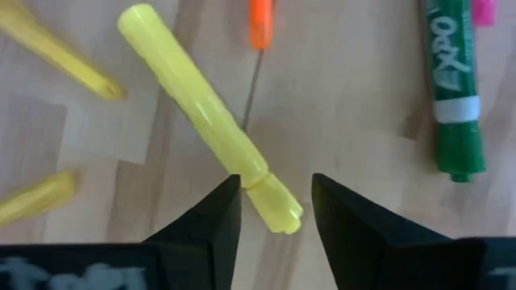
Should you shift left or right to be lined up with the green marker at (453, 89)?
right

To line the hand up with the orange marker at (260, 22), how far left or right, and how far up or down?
left 0.009 m / up 0.065 m

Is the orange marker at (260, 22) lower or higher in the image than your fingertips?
higher

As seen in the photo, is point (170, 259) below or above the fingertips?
below

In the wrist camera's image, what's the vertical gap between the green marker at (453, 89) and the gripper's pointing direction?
up 0.037 m

